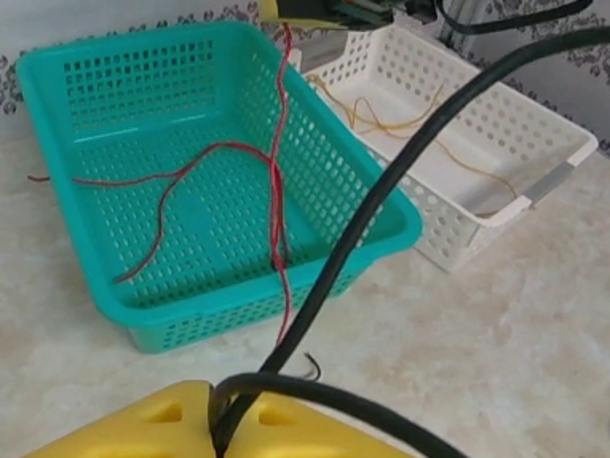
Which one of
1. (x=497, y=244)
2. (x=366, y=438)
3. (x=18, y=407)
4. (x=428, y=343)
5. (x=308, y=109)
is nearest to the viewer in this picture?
(x=366, y=438)

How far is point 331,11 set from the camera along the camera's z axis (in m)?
0.360

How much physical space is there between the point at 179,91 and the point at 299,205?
0.644 ft

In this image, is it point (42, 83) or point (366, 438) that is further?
point (42, 83)

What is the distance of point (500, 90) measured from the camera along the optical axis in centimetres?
71.4

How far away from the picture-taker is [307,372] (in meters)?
0.520

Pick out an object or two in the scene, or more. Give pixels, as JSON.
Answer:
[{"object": "yellow-tan cable", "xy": [443, 146]}, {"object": "black cable", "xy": [403, 163]}]

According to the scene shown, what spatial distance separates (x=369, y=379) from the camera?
1.727 ft

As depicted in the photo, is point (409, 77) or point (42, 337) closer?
point (42, 337)

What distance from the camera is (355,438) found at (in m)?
0.078

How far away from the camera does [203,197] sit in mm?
630

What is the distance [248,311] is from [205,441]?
425mm

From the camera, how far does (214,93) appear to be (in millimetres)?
711

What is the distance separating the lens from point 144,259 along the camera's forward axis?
0.558 meters

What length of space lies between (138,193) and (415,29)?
1.716 ft

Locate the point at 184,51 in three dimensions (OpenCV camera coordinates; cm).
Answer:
(-13.1, -19.3, 66.5)

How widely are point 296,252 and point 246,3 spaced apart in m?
0.317

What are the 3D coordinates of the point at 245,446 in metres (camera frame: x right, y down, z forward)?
(-0.007, 0.025, 0.074)
